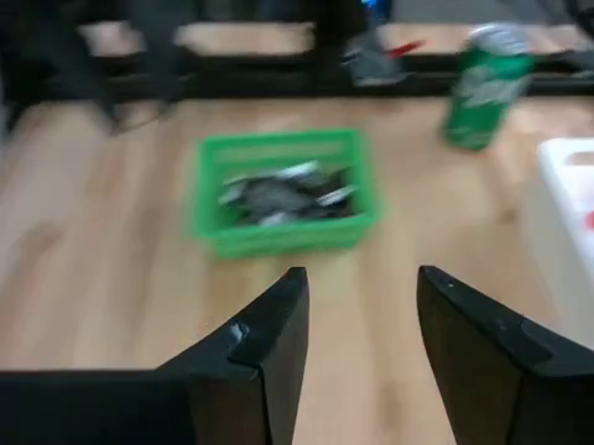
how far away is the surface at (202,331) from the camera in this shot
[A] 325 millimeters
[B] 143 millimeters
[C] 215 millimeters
[A]
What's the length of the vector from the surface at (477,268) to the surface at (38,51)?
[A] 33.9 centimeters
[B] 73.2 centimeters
[A]
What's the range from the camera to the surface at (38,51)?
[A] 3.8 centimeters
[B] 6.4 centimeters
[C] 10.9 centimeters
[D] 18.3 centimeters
[D]
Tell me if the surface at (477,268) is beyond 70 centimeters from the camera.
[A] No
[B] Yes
[A]
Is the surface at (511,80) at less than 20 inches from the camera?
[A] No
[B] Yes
[B]
